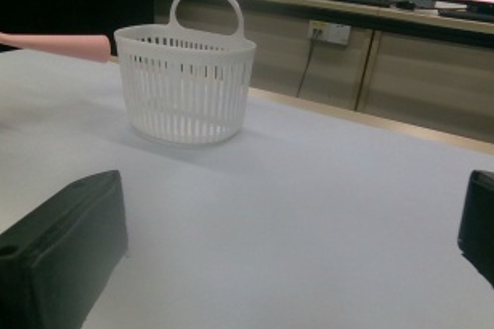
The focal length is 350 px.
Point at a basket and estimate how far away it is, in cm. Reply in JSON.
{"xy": [185, 66], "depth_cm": 29.9}
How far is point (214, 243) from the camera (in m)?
0.228
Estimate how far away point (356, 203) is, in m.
0.281
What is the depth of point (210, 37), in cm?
37.3
